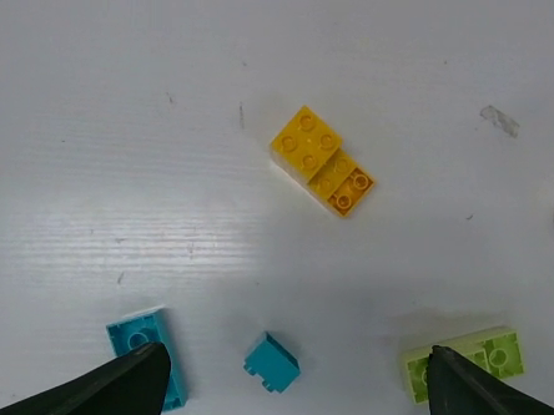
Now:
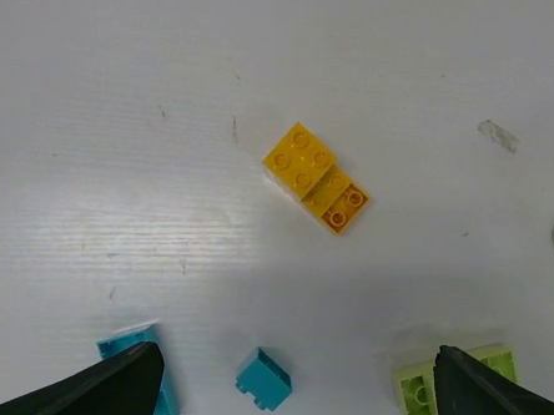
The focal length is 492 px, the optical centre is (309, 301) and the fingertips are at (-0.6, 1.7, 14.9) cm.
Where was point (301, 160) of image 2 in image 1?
[308, 142]
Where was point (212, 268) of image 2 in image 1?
[220, 253]
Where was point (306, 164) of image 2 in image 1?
[313, 146]
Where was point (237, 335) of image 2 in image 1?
[245, 319]
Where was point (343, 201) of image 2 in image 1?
[349, 184]
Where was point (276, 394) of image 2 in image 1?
[284, 376]
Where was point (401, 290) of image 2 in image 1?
[406, 274]
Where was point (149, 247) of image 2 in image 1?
[156, 232]
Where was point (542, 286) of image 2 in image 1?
[545, 268]
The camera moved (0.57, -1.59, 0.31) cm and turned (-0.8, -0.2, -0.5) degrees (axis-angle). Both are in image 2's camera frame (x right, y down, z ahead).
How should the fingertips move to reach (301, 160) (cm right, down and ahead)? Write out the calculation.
Same point in image 1: (308, 142)
Lens distortion: small
Corrected for the turn = (308, 142) rotated by (0.8, 0.2, 0.5) degrees = (311, 134)
Parallax in y = 134 - 160 = -26 px
Pixels from centre = 134 - 301 = -167 px
Depth = (focal length * move down - pixels from centre * move ahead) / parallax = (492 * (-1.59) - (-167) * 0.31) / (-26) = (-782.28 - (-51.77)) / (-26) = -730.51 / (-26) = 28.1 cm
Right of the camera = (x - centre x) * depth / focal length = (301 - 309) * 28.1 / 492 = -0.5 cm
Down from the camera = (y - centre y) * depth / focal length = (160 - 301) * 28.1 / 492 = -8.1 cm
Offset = (right, down, depth) - fingertips = (-0.5, -8.1, 28.1) - (-0.6, 1.7, 14.9) = (0.1, -9.8, 13.2) cm
Would the fingertips close on that exact spot? no
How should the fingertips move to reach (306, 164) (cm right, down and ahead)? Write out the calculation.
Same point in image 1: (313, 146)
Lens distortion: small
Corrected for the turn = (313, 146) rotated by (0.8, 0.2, 0.5) degrees = (316, 138)
Parallax in y = 138 - 164 = -26 px
Pixels from centre = 138 - 301 = -163 px
Depth = (focal length * move down - pixels from centre * move ahead) / parallax = (492 * (-1.59) - (-163) * 0.31) / (-26) = (-782.28 - (-50.53)) / (-26) = -731.75 / (-26) = 28.1 cm
Right of the camera = (x - centre x) * depth / focal length = (306 - 309) * 28.1 / 492 = -0.2 cm
Down from the camera = (y - centre y) * depth / focal length = (164 - 301) * 28.1 / 492 = -7.8 cm
Offset = (right, down, depth) - fingertips = (-0.2, -7.8, 28.1) - (-0.6, 1.7, 14.9) = (0.4, -9.5, 13.2) cm
Would the fingertips close on that exact spot? no
